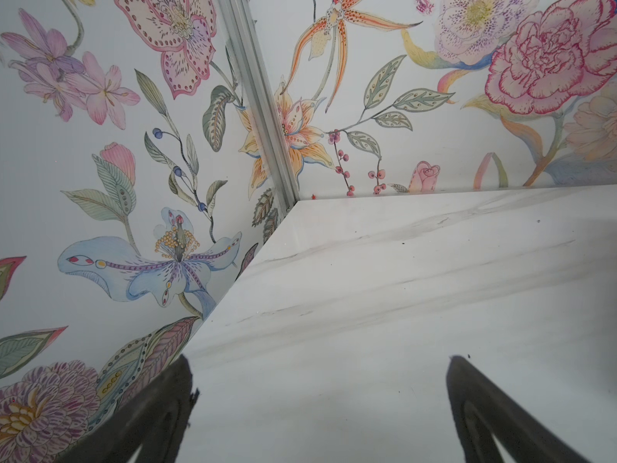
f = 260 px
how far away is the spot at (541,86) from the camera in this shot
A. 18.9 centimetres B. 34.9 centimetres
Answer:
B
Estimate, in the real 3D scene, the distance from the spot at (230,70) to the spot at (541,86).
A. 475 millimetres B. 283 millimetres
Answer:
A
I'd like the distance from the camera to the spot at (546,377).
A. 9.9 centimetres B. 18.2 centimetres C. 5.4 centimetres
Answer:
B
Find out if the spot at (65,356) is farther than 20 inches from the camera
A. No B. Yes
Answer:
A
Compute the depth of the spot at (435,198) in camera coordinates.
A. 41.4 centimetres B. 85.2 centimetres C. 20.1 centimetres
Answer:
A
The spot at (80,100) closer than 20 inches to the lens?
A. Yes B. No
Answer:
A
